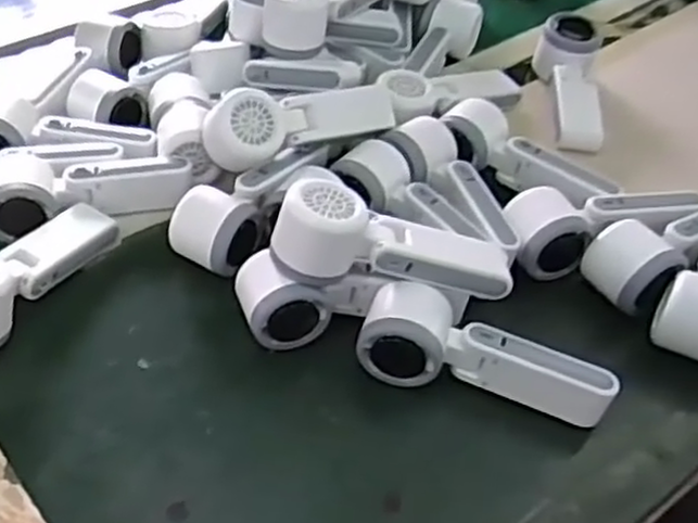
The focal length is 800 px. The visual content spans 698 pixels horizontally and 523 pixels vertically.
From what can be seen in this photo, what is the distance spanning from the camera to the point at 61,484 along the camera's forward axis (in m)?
0.47

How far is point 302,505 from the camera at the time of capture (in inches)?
18.97

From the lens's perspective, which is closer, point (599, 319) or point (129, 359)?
point (129, 359)

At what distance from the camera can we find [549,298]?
70.6 centimetres

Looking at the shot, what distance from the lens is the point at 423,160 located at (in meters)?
0.69

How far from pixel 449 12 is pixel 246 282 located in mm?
439

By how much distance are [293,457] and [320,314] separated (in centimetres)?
10.6

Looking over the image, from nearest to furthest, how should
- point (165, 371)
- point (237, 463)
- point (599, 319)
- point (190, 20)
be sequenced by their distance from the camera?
point (237, 463), point (165, 371), point (599, 319), point (190, 20)

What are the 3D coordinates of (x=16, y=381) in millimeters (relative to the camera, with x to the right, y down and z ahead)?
(-231, 83, 530)

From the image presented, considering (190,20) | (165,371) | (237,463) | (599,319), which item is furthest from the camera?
(190,20)

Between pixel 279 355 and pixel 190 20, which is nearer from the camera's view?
pixel 279 355

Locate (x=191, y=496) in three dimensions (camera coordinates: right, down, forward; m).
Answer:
(-0.099, 0.146, 0.482)

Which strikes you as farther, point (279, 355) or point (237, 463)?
point (279, 355)

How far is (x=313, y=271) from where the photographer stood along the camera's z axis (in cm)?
54.7

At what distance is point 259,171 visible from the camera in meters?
0.65

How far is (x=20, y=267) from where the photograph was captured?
55.7 centimetres

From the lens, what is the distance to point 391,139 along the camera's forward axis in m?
0.70

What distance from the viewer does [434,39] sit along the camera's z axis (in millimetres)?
834

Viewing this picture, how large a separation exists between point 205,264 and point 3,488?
0.21 meters

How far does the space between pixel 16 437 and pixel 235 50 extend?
1.367ft

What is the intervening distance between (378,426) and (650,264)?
0.767 ft

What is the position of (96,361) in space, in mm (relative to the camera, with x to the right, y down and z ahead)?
(-180, 71, 548)

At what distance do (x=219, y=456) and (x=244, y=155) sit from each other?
0.24m
